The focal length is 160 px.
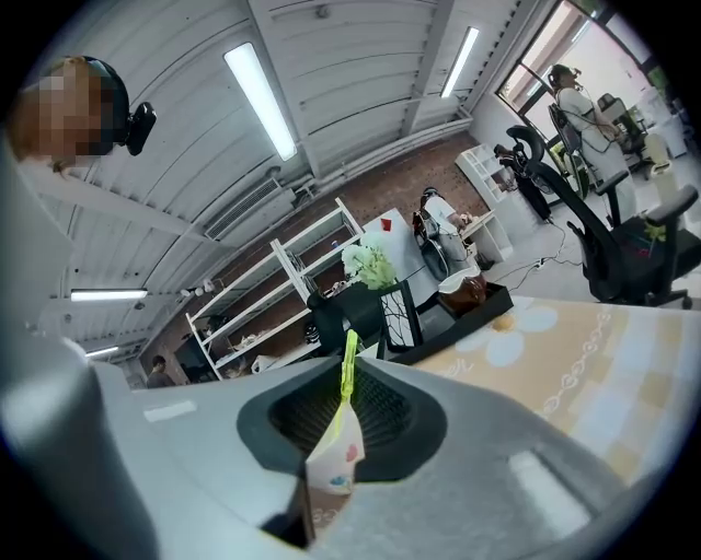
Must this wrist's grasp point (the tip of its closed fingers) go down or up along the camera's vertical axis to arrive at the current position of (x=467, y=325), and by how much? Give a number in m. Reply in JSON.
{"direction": "down", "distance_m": 0.038}

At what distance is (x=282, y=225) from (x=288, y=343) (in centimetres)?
200.1

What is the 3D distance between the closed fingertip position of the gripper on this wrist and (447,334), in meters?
0.267

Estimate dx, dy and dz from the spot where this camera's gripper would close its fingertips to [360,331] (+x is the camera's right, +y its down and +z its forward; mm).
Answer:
(129, 465, 1399)

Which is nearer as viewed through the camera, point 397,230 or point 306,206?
point 397,230

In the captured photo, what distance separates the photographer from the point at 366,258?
422 mm

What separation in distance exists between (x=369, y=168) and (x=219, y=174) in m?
2.271

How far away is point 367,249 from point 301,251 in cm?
231.2

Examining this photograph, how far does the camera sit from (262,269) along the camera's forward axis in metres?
2.216

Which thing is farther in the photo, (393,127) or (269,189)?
(393,127)

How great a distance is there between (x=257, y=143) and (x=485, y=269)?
11.480 ft

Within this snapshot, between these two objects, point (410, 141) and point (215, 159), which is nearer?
point (215, 159)

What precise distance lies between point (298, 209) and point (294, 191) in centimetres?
37.7

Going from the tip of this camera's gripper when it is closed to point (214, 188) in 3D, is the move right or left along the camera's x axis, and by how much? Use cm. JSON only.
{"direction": "left", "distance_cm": 167.4}

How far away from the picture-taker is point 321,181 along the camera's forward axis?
7.461ft

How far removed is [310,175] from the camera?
226.8 centimetres

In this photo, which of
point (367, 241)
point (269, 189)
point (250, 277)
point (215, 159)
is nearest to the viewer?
point (367, 241)

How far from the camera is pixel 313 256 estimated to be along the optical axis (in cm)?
261.9

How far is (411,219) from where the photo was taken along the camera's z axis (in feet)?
8.473

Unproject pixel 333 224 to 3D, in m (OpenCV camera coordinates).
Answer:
(-0.209, -0.761, 2.337)

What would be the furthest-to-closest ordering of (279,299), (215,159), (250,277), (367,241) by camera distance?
(279,299) > (250,277) > (215,159) > (367,241)

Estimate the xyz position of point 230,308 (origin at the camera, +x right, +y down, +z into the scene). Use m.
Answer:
(-2.120, 0.581, 2.600)

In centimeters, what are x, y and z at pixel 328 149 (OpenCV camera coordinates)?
(-30.3, -195.7, 215.3)

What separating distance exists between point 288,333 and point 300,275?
1146 mm

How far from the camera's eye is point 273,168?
1.537 m

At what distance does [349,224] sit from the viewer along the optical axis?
248.8 cm

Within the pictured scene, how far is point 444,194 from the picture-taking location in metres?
2.568
